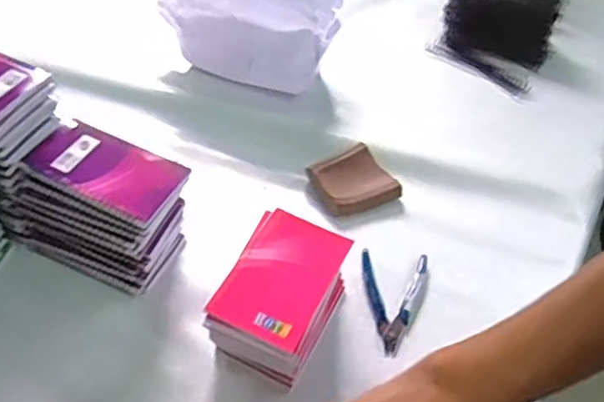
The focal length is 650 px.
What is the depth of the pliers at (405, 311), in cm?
68.5
